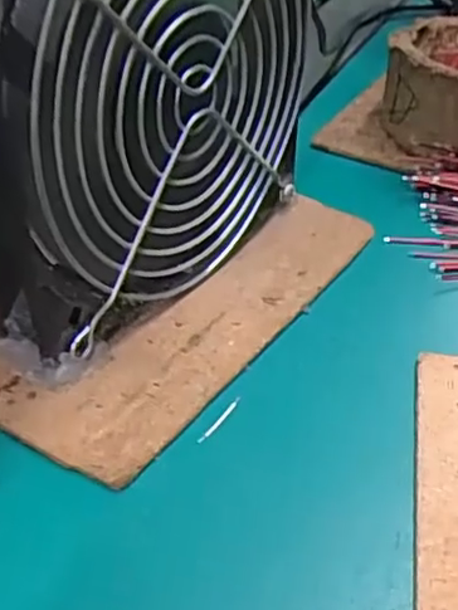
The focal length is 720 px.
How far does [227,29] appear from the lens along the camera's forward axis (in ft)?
0.66

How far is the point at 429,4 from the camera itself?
45.1cm

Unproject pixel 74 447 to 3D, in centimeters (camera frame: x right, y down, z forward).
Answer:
(-3.9, 3.7, 18.9)

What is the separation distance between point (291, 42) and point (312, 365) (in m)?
0.10

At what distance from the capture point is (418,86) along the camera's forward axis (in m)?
0.29

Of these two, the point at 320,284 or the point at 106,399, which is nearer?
the point at 106,399

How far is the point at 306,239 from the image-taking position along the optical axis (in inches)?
10.27

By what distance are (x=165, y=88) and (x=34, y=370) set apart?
8.3 centimetres

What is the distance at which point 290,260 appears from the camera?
251mm

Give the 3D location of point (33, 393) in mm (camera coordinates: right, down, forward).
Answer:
(-53, 25, 202)

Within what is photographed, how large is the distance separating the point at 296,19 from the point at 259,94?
0.03 meters

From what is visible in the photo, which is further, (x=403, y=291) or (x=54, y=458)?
(x=403, y=291)

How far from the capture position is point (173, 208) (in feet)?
0.70

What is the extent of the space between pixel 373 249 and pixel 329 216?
0.075 ft

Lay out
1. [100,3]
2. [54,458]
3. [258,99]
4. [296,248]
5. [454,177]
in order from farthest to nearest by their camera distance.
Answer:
[454,177]
[296,248]
[258,99]
[54,458]
[100,3]

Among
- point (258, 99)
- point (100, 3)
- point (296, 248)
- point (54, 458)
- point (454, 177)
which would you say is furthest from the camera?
point (454, 177)

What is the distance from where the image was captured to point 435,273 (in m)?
0.25

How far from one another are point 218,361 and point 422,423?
62mm

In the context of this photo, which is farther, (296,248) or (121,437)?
(296,248)

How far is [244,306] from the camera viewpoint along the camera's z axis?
23.2cm

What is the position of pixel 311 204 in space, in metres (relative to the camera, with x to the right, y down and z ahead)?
(0.032, -0.037, 0.279)

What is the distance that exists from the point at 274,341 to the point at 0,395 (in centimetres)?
7.9

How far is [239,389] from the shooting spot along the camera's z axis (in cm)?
20.6
